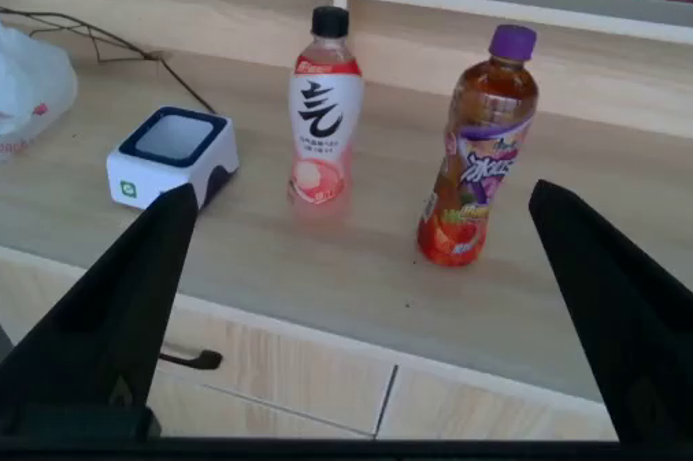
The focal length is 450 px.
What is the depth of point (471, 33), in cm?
63.4
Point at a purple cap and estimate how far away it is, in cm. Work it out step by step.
Pixel: (514, 43)
Endpoints: (509, 58), (517, 25)
Size in the image = √((517 − 509)² + (58 − 25)²) = 34 px
True size ≈ 2.3 cm
Depth = focal length × true size ÷ size in the image = 450 × 2.3 ÷ 34 = 30.4 cm
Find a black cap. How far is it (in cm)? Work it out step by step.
Pixel: (330, 22)
Endpoints: (312, 19), (346, 24)
Size in the image = √((346 − 312)² + (24 − 19)²) = 34 px
True size ≈ 2.6 cm
Depth = focal length × true size ÷ size in the image = 450 × 2.6 ÷ 34 = 34.4 cm
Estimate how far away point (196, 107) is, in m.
0.638
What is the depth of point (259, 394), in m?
0.473
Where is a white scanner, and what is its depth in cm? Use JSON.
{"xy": [171, 159], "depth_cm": 43.6}
